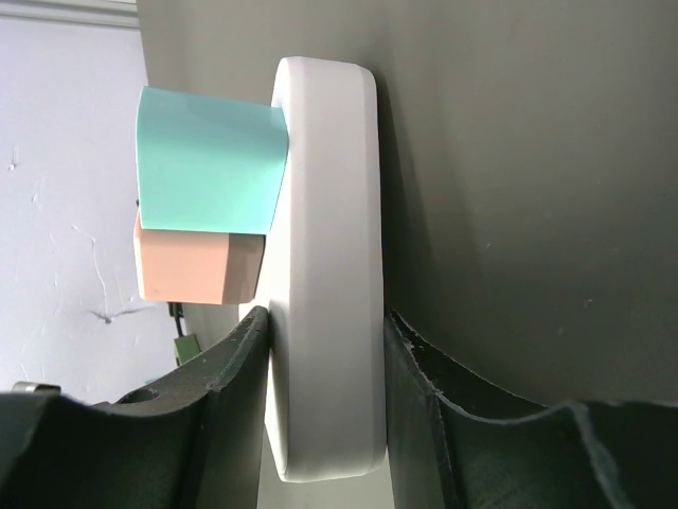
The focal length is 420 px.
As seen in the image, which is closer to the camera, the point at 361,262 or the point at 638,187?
the point at 638,187

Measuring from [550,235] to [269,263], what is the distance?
0.090m

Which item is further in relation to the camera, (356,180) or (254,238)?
(254,238)

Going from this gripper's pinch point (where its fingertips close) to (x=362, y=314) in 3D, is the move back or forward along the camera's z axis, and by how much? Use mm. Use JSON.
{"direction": "back", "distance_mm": 26}

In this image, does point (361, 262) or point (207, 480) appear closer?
point (207, 480)

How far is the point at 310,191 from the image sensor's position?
126 mm

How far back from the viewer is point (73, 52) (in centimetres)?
60.7

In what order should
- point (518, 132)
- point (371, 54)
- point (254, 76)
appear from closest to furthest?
point (518, 132) < point (371, 54) < point (254, 76)

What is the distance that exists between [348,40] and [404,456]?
0.467ft

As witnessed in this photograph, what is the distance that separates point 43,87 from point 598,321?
751mm

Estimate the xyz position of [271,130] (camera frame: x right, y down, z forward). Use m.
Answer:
(-0.021, -0.039, 0.128)

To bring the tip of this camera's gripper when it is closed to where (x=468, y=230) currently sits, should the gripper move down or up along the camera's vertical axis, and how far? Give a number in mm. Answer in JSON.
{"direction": "up", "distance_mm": 28}

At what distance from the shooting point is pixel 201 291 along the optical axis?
0.541 feet

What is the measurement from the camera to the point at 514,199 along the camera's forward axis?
4.10 inches

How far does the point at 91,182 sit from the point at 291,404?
0.670 m

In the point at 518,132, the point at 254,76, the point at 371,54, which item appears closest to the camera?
the point at 518,132

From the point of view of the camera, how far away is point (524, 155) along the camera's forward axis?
0.100m

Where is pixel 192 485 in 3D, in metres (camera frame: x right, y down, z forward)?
(-0.022, 0.034, 0.062)

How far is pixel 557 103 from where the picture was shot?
0.091 meters

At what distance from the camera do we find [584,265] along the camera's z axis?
9.1 centimetres

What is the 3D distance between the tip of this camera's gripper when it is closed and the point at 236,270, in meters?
0.041

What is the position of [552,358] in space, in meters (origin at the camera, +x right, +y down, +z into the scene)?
(0.053, 0.025, 0.101)

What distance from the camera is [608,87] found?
81 millimetres

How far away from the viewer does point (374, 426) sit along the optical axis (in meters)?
0.119

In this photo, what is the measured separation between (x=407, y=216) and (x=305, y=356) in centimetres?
5.8

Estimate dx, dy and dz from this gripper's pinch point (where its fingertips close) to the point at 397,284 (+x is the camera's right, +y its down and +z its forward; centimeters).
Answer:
(2.5, -1.0, 0.3)

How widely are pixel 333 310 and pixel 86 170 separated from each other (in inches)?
26.28
